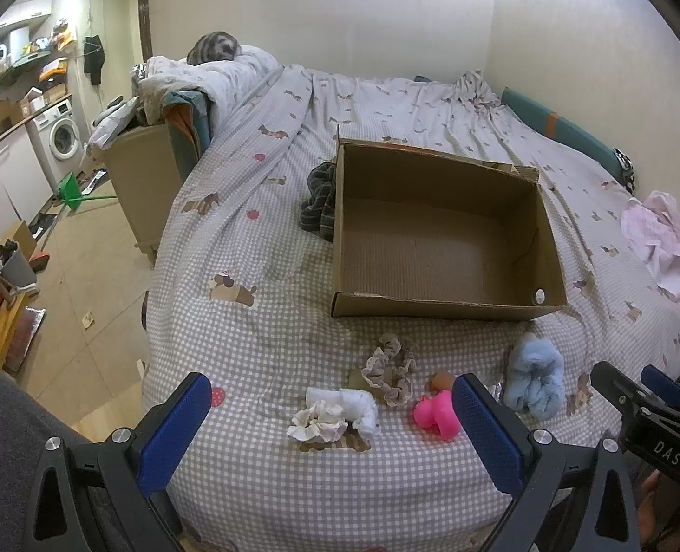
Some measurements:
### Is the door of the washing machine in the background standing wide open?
No, it is closed.

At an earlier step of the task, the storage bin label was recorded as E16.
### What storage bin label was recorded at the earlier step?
Label E16.

### Could you figure out which of the dark striped cloth at (320, 202) and the empty cardboard box at (447, 302) is farther away?
the dark striped cloth

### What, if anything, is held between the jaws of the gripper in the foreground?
The gripper in the foreground is not holding anything.

### Is it the case that the wooden cabinet at (145, 179) lies farther from the camera than the point at (116, 214)? Write 1 for yes and 0 for no.
0

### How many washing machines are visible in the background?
There is one washing machine visible.

### How far away does the pink soft toy at (437, 413) sit from the point where this was shot? Measure in millimetres.
roughly 228 mm

